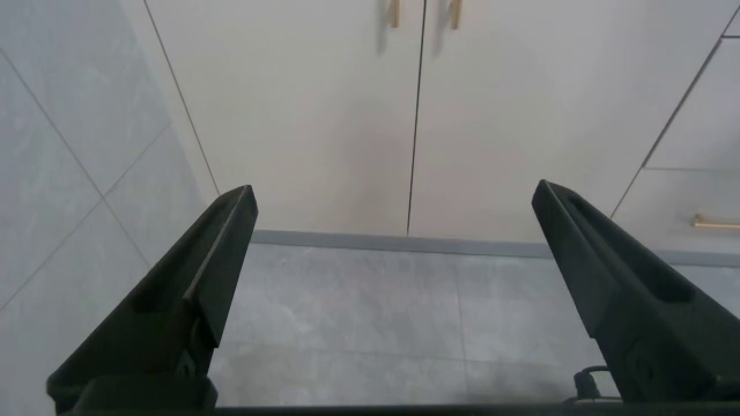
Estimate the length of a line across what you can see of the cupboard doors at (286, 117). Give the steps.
Actual span ≈ 40.4 cm
Edge pixels: (192, 117), (414, 117)
Apparent span = 414 - 192 = 222 px
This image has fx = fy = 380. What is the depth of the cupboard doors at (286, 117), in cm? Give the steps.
Distance = focal length · actual span / apparent span = 380 · 40.4 / 222 = 69.2 cm
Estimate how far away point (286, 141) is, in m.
0.704
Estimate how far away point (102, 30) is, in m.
0.512
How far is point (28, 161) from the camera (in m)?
0.414
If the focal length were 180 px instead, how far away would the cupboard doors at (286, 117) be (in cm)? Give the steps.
Distance = focal length · actual span / apparent span = 180 · 40.4 / 222 = 32.8 cm
